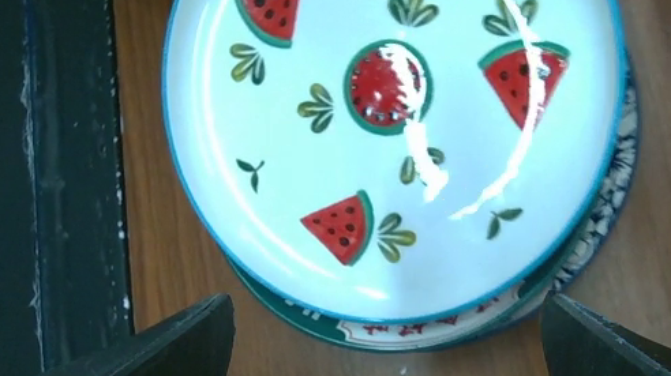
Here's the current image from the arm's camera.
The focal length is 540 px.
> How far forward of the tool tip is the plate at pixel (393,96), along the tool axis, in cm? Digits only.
11.0
